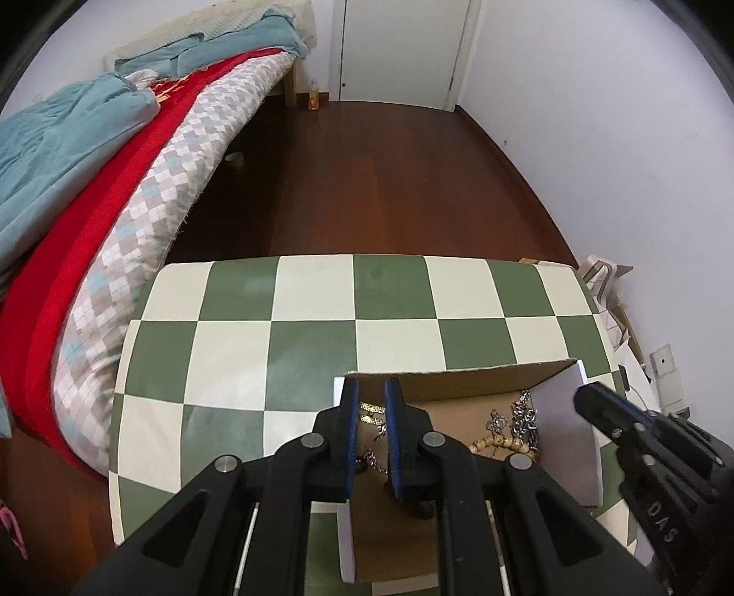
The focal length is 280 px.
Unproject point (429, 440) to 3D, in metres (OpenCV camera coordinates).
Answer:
(0.018, 0.039, 0.079)

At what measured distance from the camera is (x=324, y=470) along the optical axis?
72 mm

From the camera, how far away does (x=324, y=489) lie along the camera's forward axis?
6.7 cm

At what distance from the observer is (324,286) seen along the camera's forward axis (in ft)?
0.880

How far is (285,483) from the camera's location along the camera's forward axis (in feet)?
0.199

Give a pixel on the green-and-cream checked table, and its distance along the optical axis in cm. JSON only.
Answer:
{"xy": [275, 349], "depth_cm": 23.2}

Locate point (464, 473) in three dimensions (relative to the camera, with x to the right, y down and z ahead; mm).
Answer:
(25, 43, 64)

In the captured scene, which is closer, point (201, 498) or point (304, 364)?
point (201, 498)

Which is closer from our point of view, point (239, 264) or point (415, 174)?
point (239, 264)

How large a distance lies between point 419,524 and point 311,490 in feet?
0.535

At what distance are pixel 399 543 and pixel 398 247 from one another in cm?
85.1

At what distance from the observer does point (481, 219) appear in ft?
3.452

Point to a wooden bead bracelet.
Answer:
[498,444]

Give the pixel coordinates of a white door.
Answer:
[399, 46]

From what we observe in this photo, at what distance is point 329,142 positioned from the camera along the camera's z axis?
1.258 m

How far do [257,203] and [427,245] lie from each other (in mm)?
664

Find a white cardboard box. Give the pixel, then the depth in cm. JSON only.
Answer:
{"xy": [464, 374], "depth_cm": 16.6}

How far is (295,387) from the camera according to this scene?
21.7 cm

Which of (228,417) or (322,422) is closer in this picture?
(322,422)

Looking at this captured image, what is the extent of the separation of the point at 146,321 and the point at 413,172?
48.14 inches

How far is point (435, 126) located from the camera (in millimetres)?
1519
